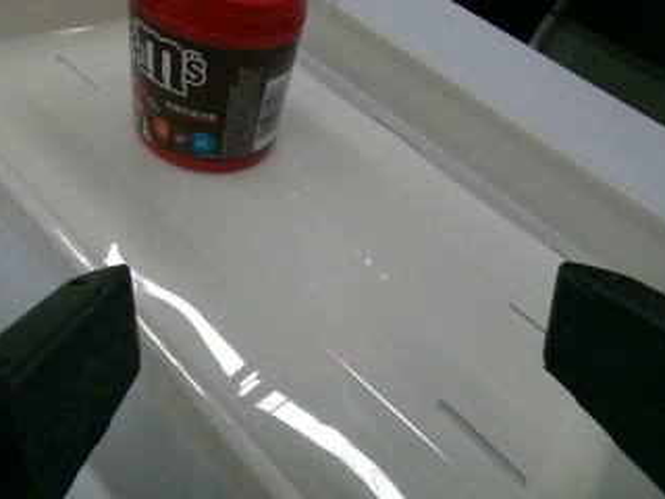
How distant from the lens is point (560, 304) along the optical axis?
0.291 feet

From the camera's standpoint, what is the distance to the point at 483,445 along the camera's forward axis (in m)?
0.159

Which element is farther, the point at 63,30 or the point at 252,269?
the point at 63,30

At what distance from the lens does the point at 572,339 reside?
86mm

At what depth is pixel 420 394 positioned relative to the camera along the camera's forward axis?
6.44 inches

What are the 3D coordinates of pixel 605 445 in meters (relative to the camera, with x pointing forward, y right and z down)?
(0.175, 0.102, 0.073)

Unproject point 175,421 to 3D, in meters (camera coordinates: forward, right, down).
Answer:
(0.128, -0.046, 0.050)

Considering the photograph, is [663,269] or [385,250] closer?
[385,250]

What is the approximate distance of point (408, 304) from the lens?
186 mm

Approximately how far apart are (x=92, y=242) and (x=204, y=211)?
0.146 feet

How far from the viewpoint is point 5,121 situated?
177 millimetres

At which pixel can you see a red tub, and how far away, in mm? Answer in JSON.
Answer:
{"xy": [215, 80], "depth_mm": 158}

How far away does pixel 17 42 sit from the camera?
0.208 meters

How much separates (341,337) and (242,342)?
37 mm

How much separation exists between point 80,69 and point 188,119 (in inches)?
3.45

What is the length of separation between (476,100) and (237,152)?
127 millimetres

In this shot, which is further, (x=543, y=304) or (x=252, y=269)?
(x=543, y=304)

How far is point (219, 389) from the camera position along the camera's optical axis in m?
0.141
